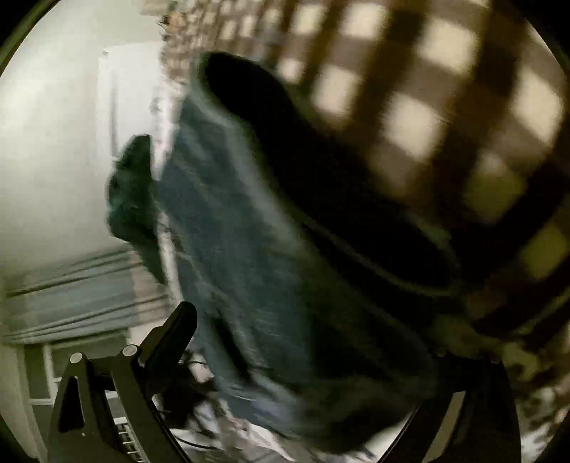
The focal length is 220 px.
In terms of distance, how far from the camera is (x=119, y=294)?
1.562m

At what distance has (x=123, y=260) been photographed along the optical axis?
1.755 m

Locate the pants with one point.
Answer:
[249,256]

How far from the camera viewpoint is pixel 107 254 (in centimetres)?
170.8

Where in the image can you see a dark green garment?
(131, 192)

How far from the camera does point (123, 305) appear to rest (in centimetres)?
151.1

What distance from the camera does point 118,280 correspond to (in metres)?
1.640

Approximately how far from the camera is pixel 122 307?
1.496m

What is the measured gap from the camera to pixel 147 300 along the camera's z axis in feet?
5.354
